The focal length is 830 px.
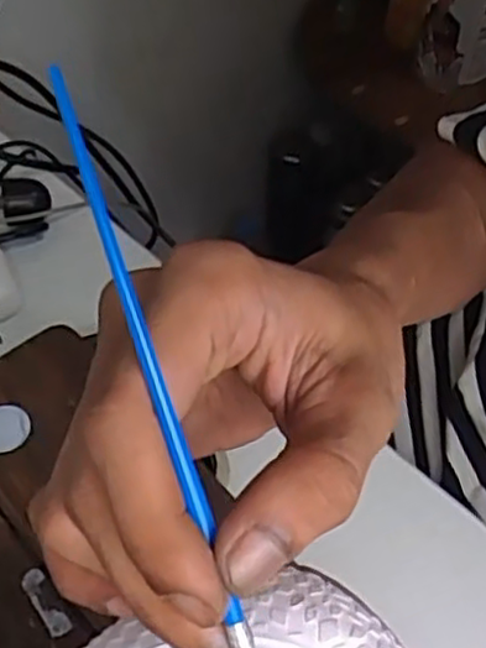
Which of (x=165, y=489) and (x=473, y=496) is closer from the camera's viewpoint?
(x=165, y=489)

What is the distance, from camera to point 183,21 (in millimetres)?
1076

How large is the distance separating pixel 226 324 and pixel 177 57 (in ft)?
3.215

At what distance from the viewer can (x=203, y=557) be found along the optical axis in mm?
174

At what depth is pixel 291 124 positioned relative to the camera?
1276 millimetres

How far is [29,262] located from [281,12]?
29.05 inches

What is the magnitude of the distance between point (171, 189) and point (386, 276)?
973mm

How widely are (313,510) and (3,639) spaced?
0.240 metres

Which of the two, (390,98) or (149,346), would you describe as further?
(390,98)

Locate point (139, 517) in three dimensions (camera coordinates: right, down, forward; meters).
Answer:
(-0.022, 0.041, 0.173)

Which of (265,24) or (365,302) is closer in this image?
(365,302)

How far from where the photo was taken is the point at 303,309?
0.212 meters

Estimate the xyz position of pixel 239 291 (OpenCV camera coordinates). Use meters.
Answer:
(-0.001, -0.008, 0.199)

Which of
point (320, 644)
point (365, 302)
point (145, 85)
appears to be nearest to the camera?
point (320, 644)

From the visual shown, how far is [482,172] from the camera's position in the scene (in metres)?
0.402

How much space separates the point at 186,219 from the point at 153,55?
9.96 inches

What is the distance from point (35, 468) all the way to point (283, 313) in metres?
0.252

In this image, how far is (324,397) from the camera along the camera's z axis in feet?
0.679

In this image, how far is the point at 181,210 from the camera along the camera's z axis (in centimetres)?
124.9

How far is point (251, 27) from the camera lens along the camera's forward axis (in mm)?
1138

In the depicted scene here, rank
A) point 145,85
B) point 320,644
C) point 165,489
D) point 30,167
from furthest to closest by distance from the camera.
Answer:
point 145,85, point 30,167, point 320,644, point 165,489

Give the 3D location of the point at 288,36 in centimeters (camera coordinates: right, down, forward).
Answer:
(6.5, -39.6, 118.0)

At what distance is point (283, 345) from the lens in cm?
21.2
